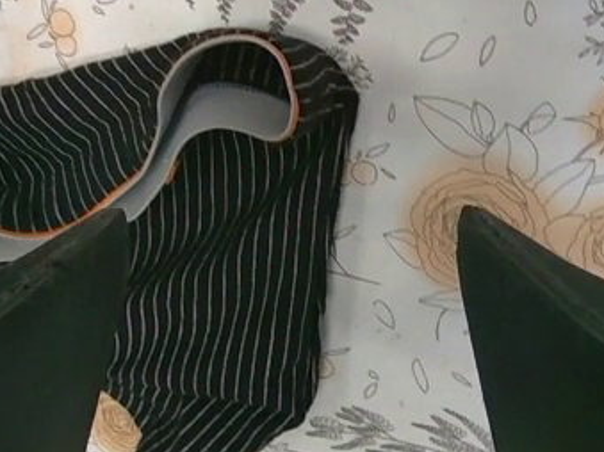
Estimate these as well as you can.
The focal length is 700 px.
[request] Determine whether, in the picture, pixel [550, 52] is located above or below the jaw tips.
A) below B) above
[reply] B
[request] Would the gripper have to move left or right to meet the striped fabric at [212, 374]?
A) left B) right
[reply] A
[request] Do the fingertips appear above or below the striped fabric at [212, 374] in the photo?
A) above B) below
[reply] A
